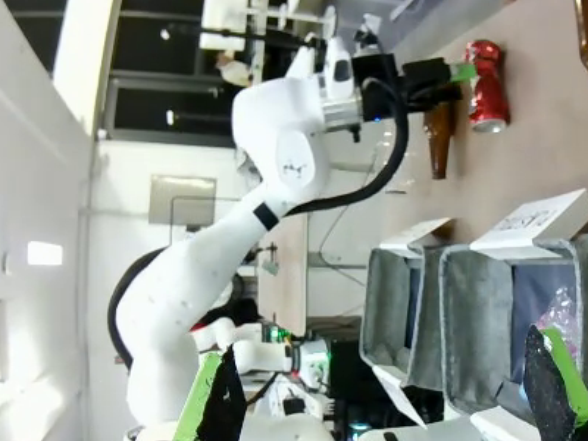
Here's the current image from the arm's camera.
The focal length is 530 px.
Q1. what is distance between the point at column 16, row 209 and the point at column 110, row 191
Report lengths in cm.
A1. 195.7

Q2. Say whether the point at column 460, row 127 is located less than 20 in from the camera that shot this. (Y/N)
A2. N.

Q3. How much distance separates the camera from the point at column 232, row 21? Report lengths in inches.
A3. 188.1

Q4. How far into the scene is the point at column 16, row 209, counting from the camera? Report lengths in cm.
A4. 349.1

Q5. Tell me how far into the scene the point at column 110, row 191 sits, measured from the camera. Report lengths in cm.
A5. 543.4

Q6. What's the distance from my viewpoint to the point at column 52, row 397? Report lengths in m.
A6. 3.890

